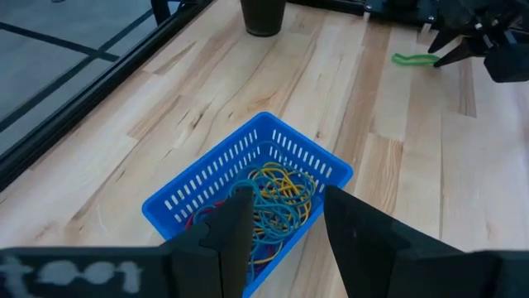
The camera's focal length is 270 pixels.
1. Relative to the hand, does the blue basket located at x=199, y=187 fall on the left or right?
From what I can see, left.
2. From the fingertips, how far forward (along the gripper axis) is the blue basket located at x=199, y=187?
13.6 cm forward.
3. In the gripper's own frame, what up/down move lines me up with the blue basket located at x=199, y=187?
Go 6.6 cm down.
